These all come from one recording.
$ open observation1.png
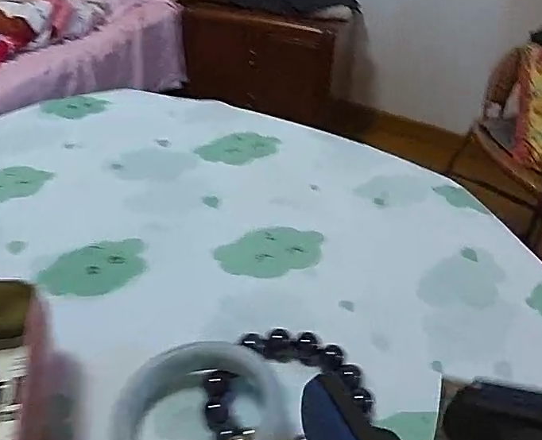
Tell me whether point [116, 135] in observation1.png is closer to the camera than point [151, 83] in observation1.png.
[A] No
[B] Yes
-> [B] Yes
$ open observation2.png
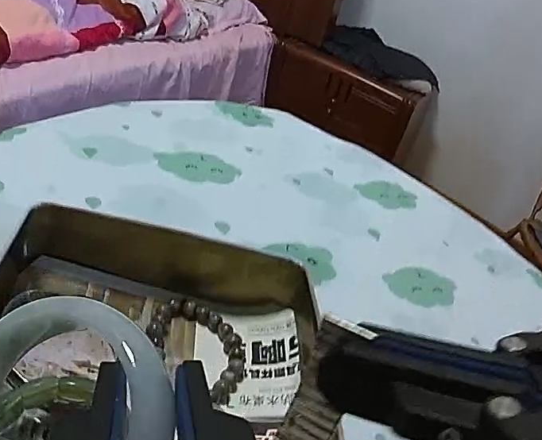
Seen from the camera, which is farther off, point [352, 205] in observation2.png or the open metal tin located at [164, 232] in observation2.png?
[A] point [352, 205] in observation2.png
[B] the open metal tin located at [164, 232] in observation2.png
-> [A] point [352, 205] in observation2.png
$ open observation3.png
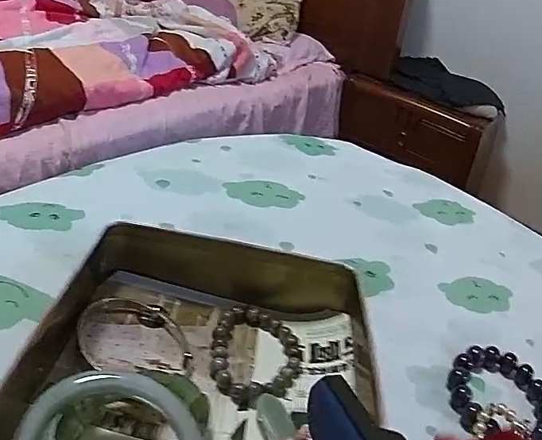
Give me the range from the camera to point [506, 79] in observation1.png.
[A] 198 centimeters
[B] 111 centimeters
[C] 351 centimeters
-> [B] 111 centimeters
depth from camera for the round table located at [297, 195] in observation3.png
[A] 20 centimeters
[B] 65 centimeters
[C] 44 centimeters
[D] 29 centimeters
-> [C] 44 centimeters
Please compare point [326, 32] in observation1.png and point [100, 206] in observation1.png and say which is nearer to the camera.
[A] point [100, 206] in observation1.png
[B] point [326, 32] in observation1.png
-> [A] point [100, 206] in observation1.png
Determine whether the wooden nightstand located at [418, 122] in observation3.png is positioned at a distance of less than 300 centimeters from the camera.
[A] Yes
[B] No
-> [A] Yes
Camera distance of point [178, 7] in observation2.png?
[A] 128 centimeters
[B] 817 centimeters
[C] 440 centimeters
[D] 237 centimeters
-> [A] 128 centimeters
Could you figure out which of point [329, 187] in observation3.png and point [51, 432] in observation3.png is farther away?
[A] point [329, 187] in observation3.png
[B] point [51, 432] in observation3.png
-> [A] point [329, 187] in observation3.png
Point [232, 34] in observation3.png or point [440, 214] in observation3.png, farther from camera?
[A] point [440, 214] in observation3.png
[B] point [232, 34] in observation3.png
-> [B] point [232, 34] in observation3.png
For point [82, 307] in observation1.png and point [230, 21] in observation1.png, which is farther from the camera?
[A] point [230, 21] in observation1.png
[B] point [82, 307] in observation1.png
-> [A] point [230, 21] in observation1.png
